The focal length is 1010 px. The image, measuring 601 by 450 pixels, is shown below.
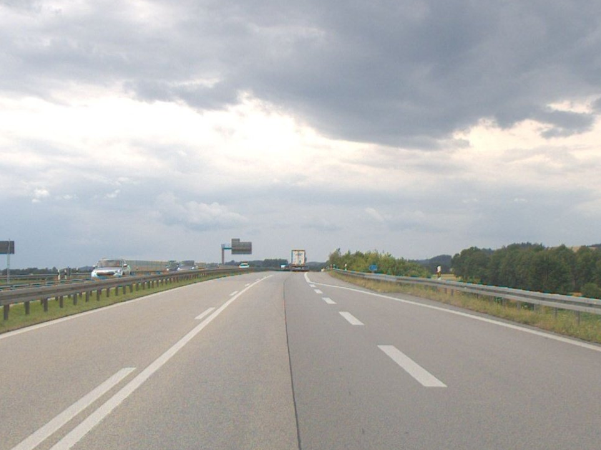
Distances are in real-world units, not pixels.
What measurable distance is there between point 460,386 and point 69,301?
21781mm

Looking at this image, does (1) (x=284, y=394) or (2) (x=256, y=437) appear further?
(1) (x=284, y=394)

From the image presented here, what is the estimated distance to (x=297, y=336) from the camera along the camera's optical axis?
2014cm

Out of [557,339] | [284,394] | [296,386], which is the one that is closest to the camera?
[284,394]

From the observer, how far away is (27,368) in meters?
13.8

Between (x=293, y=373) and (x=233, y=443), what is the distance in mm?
5260

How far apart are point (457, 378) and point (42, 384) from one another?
5.32 metres

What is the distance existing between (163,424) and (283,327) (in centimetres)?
1341

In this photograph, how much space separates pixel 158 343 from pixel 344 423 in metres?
9.20

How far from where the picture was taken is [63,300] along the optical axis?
2950 centimetres

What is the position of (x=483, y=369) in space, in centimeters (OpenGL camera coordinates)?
(259, -196, -1422)

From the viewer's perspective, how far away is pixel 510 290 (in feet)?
97.8

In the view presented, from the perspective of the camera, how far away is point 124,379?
41.7ft

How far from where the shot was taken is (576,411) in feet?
33.7

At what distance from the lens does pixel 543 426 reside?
30.7 ft

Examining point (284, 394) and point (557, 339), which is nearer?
point (284, 394)

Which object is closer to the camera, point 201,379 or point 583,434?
point 583,434

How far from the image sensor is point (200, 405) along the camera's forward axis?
1050 cm

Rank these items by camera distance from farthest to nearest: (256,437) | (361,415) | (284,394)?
1. (284,394)
2. (361,415)
3. (256,437)

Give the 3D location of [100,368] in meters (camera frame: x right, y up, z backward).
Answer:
(-2.76, -1.89, -13.86)

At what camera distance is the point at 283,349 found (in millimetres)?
17114

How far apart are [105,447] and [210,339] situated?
11036 millimetres

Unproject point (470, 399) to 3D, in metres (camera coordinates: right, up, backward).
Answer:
(1.90, -1.86, -11.22)
